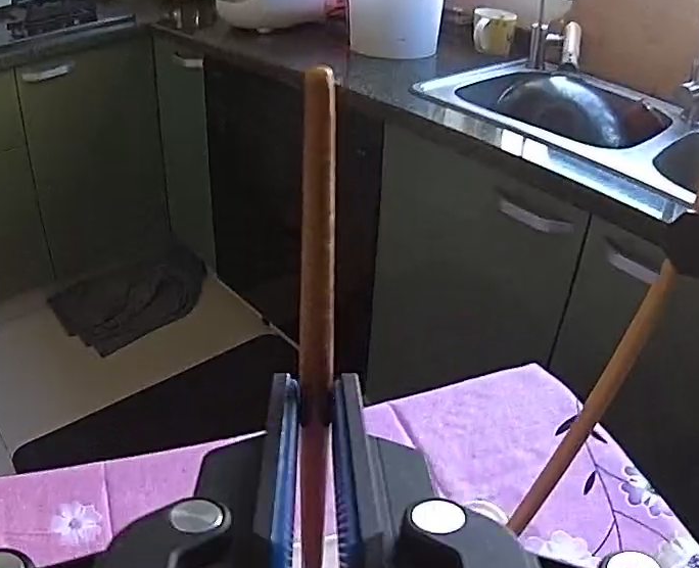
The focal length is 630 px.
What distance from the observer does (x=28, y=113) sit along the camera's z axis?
1433 millimetres

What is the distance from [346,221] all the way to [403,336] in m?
0.255

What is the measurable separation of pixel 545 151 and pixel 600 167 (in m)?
0.085

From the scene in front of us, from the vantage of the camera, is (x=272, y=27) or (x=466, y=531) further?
(x=272, y=27)

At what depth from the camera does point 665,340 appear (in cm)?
78.1

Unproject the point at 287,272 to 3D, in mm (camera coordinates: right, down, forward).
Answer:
(-148, -28, 1505)

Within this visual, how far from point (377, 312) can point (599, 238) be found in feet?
1.834

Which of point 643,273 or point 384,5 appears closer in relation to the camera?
point 643,273

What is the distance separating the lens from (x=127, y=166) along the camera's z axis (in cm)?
172.8

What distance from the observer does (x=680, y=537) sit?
447mm

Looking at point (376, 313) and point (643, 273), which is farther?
point (376, 313)

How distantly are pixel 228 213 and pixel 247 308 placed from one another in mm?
346

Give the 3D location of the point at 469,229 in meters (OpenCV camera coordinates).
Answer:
(0.193, -0.086, 0.995)

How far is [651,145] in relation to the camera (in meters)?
0.914

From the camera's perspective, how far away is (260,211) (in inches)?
58.25

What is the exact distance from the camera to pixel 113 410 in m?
1.473

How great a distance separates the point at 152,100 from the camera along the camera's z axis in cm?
167.5

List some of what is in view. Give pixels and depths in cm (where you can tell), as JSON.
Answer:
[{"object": "double sink", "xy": [604, 114], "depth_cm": 100.9}, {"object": "pink flowered tablecloth", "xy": [134, 492], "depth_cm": 47.4}, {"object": "dark brown chopstick", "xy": [318, 206]}]
